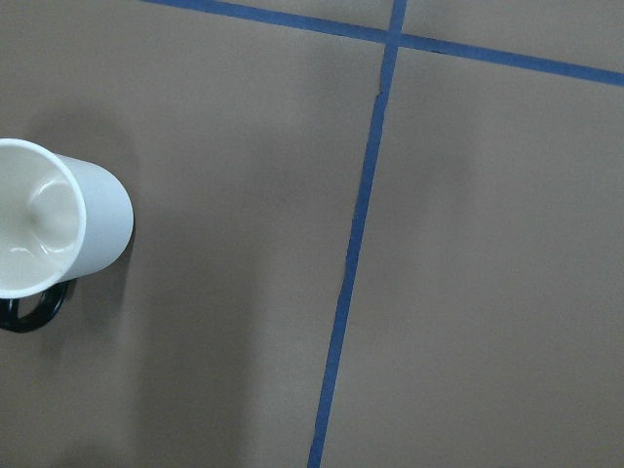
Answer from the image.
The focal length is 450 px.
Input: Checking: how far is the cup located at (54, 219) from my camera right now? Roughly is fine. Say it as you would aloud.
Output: Thirty-five centimetres
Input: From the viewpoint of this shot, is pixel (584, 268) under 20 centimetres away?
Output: Nope
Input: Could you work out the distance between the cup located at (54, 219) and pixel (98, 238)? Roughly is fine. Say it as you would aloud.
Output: Nine centimetres
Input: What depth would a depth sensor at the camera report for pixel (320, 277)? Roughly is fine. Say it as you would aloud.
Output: Thirty-six centimetres
